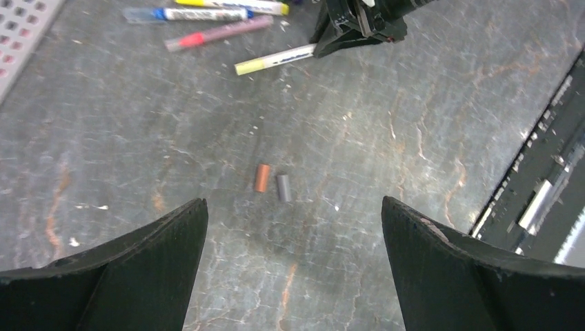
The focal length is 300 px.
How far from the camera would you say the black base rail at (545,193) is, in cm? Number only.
38.2
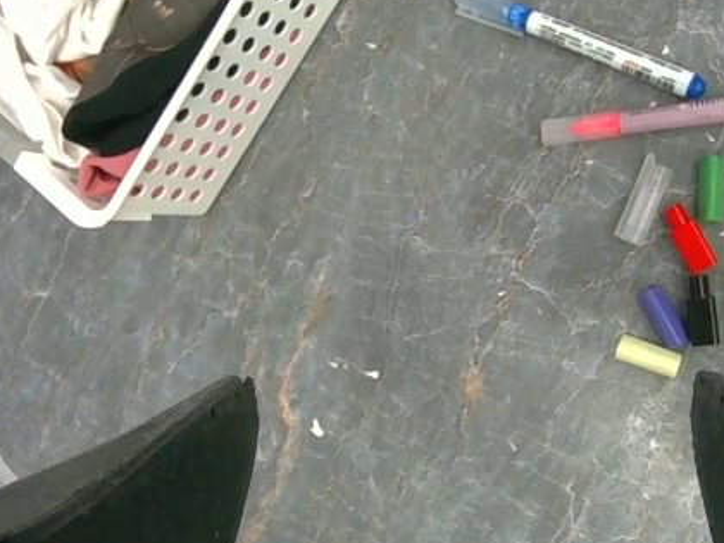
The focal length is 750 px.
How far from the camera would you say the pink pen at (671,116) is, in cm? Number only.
33.2
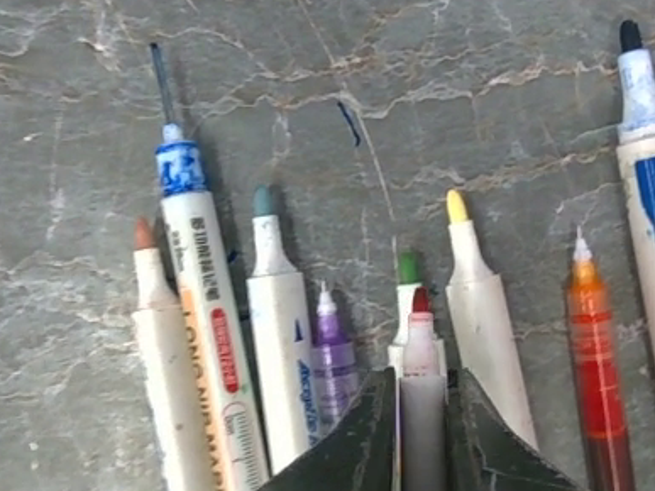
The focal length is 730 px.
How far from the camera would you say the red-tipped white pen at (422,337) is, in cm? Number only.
15.1
